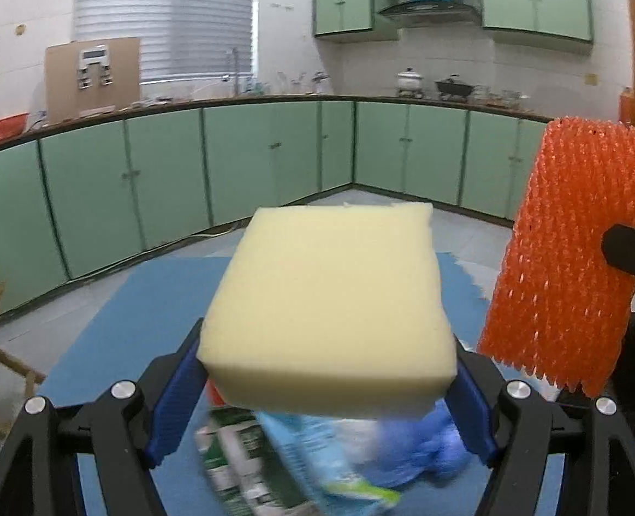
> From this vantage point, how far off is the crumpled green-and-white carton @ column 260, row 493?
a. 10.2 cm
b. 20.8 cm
b
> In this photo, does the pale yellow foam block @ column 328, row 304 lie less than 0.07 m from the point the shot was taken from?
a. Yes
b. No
b
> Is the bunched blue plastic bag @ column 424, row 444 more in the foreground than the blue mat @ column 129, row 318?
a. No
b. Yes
b
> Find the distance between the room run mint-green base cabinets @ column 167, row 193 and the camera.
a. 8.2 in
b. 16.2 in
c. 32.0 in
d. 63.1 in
d
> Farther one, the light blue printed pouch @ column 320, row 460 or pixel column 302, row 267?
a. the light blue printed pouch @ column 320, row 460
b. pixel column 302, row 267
a
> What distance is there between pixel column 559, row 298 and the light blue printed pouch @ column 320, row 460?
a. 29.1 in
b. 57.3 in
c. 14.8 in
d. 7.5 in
d
